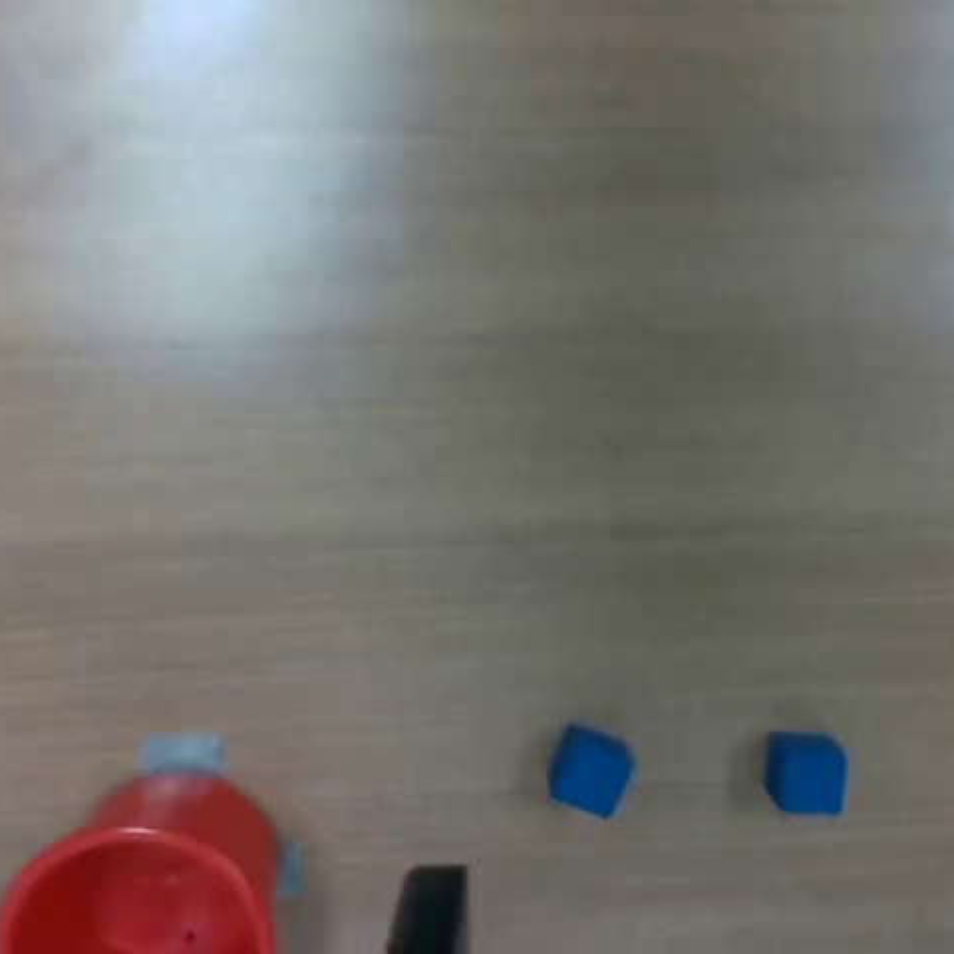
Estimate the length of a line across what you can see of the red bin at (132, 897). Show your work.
True span: about 9.0 cm
Edge pixels: (32, 859), (277, 859)
Apparent span = 277 - 32 = 245 px
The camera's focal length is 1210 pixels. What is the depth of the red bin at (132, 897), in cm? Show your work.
Distance = focal length * true span / apparent span = 1210 * 9.0 / 245 = 44.4 cm
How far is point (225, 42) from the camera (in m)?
0.45
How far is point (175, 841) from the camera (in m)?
0.42
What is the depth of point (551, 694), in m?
0.50
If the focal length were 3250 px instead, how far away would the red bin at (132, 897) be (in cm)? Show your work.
Distance = focal length * true span / apparent span = 3250 * 9.0 / 245 = 119.4 cm
